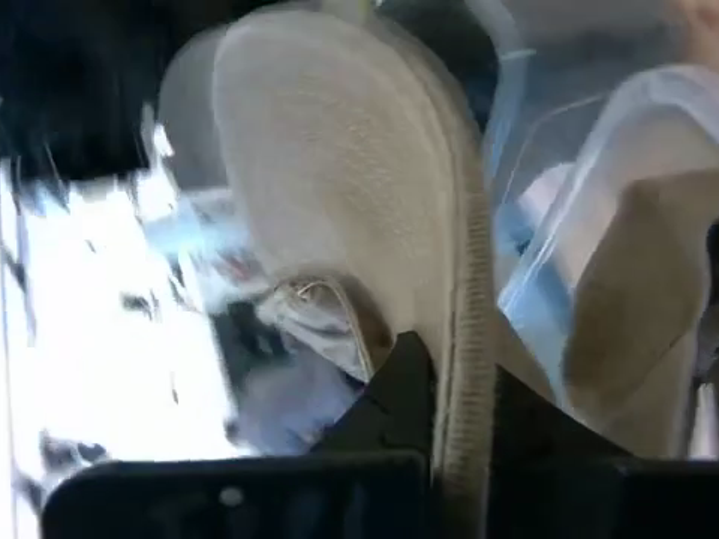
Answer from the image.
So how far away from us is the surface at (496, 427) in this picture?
Its depth is about 0.07 m.

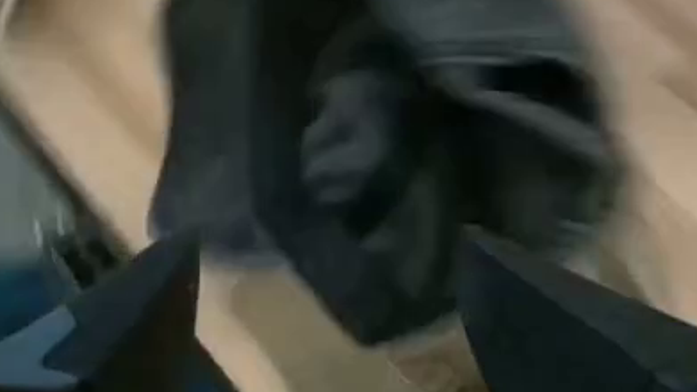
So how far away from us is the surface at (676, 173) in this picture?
Its depth is about 0.27 m.

